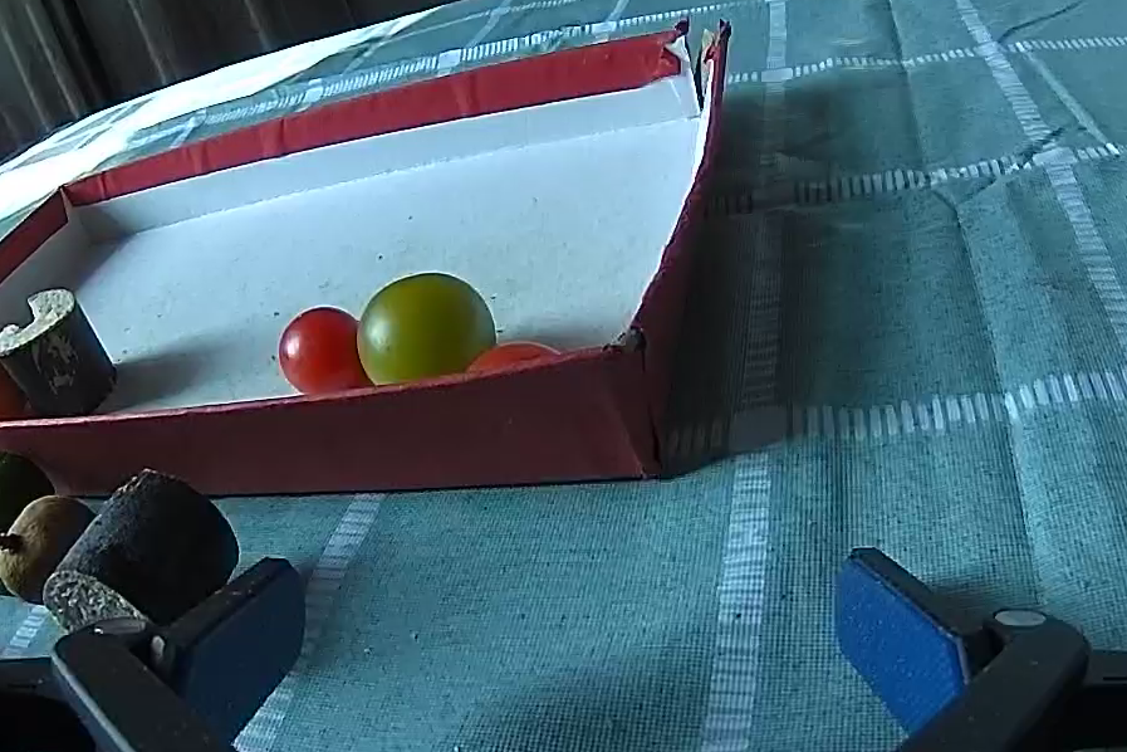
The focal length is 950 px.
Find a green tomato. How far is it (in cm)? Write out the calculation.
Pixel: (430, 322)
Opposite edges: (358, 337), (490, 314)
Apparent size = √((490 - 358)² + (337 - 314)²) = 134 px
True size ≈ 3.3 cm
Depth = focal length · true size / apparent size = 950 · 3.3 / 134 = 23.4 cm
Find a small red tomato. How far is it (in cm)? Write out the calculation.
Pixel: (500, 356)
Opposite edges: (471, 363), (544, 345)
Apparent size = √((544 - 471)² + (363 - 345)²) = 75 px
True size ≈ 1.6 cm
Depth = focal length · true size / apparent size = 950 · 1.6 / 75 = 20.3 cm
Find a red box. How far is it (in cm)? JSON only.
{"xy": [192, 249], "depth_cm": 37.2}
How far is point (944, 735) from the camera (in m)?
0.070
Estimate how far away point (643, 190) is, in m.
0.303
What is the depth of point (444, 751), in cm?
15.3
